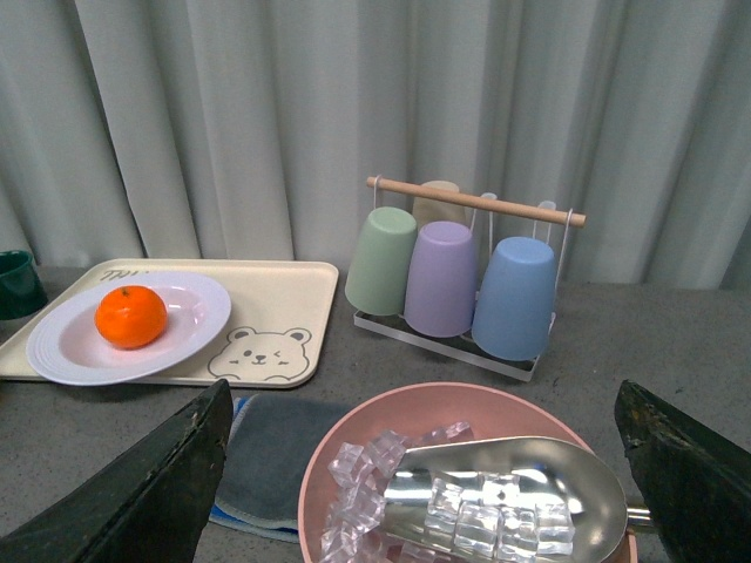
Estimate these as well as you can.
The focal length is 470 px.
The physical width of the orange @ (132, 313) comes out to 74 mm.
